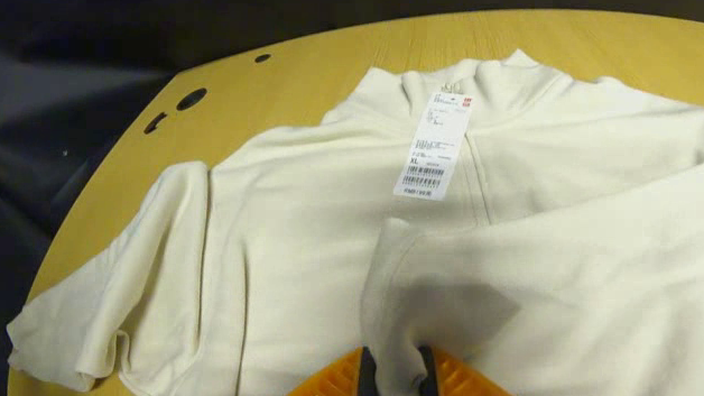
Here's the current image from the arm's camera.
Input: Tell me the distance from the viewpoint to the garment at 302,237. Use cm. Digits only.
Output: 24.6
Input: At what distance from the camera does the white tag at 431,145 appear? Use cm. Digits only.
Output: 26.3
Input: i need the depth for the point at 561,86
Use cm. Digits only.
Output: 25.5
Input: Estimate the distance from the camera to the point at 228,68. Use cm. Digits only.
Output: 52.4
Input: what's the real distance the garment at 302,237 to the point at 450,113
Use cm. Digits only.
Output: 15.9
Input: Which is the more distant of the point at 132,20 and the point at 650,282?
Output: point at 132,20
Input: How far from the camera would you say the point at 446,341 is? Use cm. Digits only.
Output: 15.1
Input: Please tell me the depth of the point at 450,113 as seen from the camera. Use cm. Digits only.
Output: 27.6
